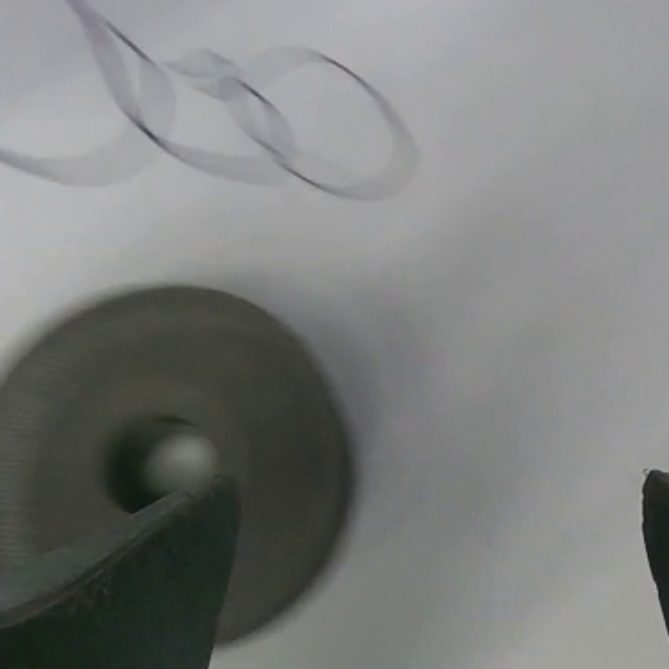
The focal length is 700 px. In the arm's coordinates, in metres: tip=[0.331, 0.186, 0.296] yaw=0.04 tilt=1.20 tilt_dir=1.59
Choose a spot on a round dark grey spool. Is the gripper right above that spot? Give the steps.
Round dark grey spool: pixel (195, 358)
Spot straight below the gripper: (412, 571)
Gap right in the image ≈ -0.121 m
Gap up in the image ≈ 0.108 m
Image right, in the arm's axes = (cos(yaw), sin(yaw)) = (cos(0.04), sin(0.04)) = (0.999, 0.040)
Image up, in the arm's axes = (-sin(yaw), cos(yaw)) = (-0.040, 0.999)
Move = gap right · image right + gap up · image up = -0.121 · (0.999, 0.040) + 0.108 · (-0.040, 0.999) = (-0.125, 0.103) m
Target = tip + move = (0.331, 0.186) + (-0.125, 0.103) = (0.206, 0.289) m
Distance to move = √((-0.125)² + 0.103²) = 0.162 m
Lined up (within 0.02 m)? 0.162 ≥ 0.02, so no
